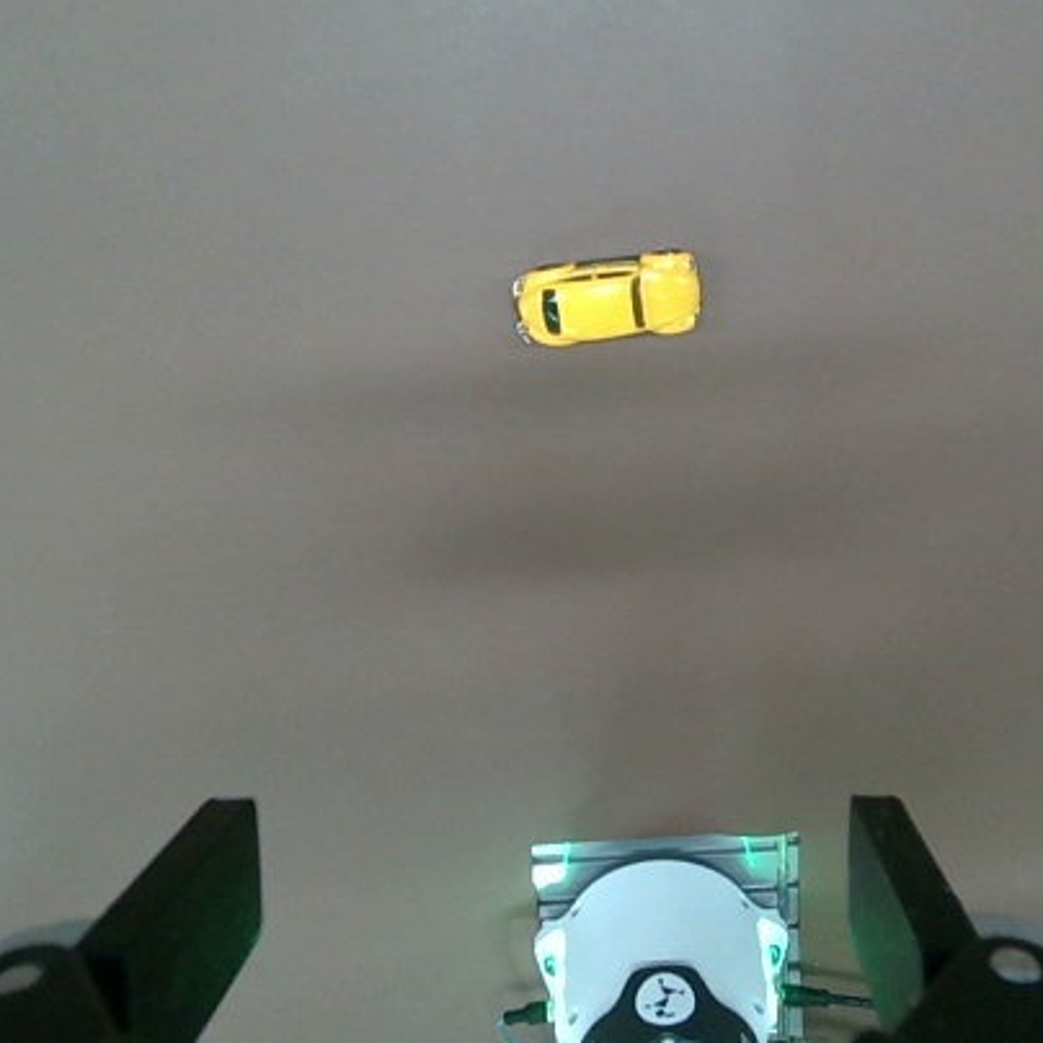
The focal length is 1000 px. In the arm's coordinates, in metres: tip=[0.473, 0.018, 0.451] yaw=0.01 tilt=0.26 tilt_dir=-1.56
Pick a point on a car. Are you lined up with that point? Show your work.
Car: at (626, 295)
Where the gripper would land: (598, 284)
Offset right in the picture: about 0.016 m
Offset up in the picture: about -0.006 m
Picture right, in the arm's axes = (cos(yaw), sin(yaw)) = (cos(0.01), sin(0.01)) = (1.000, 0.010)
Picture up, in the arm's axes = (-sin(yaw), cos(yaw)) = (-0.010, 1.000)
Move = offset right * picture right + offset up * picture up = 0.016 * (1.000, 0.010) + (-0.006) * (-0.010, 1.000) = (0.016, -0.006) m
New position = tip + move = (0.473, 0.018) + (0.016, -0.006) = (0.489, 0.012) m
Length of the move = sqrt(0.016^2 + (-0.006)^2) = 0.017 m
Lined up (within 0.02 m)? 0.017 < 0.02, so yes
